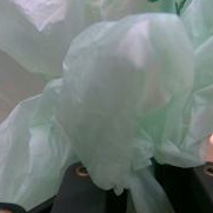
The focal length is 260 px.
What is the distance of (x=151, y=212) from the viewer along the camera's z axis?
7.6 centimetres

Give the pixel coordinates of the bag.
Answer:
(122, 88)

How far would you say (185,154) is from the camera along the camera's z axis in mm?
75

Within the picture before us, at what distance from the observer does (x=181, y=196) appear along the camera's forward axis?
0.264 feet

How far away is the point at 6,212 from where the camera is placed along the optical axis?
0.062 m

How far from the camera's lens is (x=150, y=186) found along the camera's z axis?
7.7 centimetres

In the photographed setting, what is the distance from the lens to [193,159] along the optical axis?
2.94 inches
